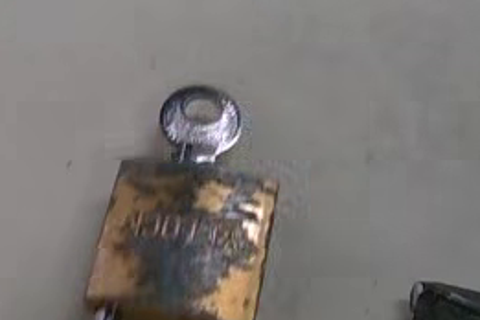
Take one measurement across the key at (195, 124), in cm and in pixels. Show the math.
True size: about 1.3 cm
Edges: (160, 124), (241, 124)
Size in pixels = 241 - 160 = 81 px
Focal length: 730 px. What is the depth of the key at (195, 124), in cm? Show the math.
Distance = focal length * true size / size in pixels = 730 * 1.3 / 81 = 11.7 cm
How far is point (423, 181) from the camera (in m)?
0.112
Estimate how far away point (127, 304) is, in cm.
10.0
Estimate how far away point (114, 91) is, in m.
0.124
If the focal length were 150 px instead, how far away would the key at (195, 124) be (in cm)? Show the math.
Distance = focal length * true size / size in pixels = 150 * 1.3 / 81 = 2.4 cm
